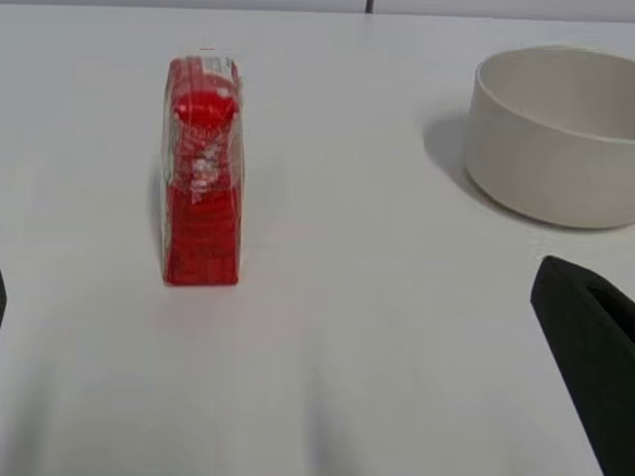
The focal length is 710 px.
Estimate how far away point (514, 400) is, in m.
0.268
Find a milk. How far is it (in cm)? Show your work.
Pixel: (202, 173)
Opposite edges: (200, 286), (204, 55)
Apparent size = √((204 - 200)² + (286 - 55)²) = 231 px
True size ≈ 9.7 cm
Distance = focal length · true size / apparent size = 710 · 9.7 / 231 = 29.8 cm
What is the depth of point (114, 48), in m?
0.529
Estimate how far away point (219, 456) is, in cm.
24.6
